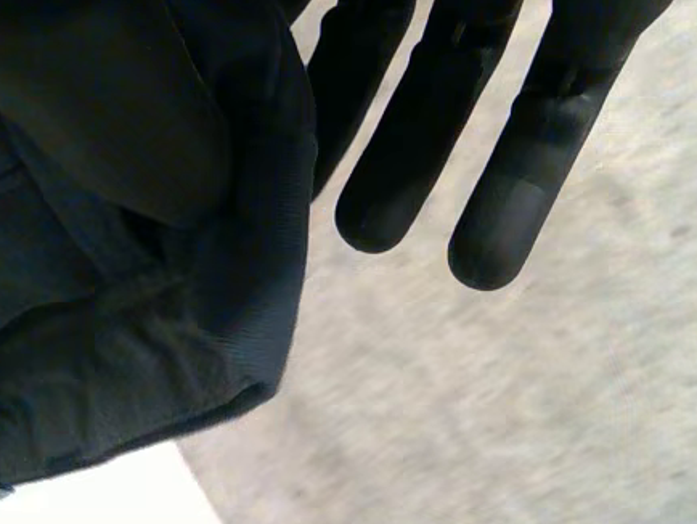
Report the depth value at pixel [419, 267]. Report lengths in inches.
Answer:
about 27.4 inches
Depth comparison between pixel [559, 105] and pixel [384, 275]: which is farther?
Answer:
pixel [384, 275]
From the camera, how far is pixel [418, 436], in inches?
Answer:
about 27.5 inches
Pixel [299, 455] is how far from the camera, in inches?
Answer:
about 28.3 inches
I want to know how far pixel [606, 386] is from the camera. Report lengths in inches.
Answer:
about 26.4 inches
How far into the scene is pixel [328, 452], counting from the camera, in inches?
Answer:
about 28.1 inches
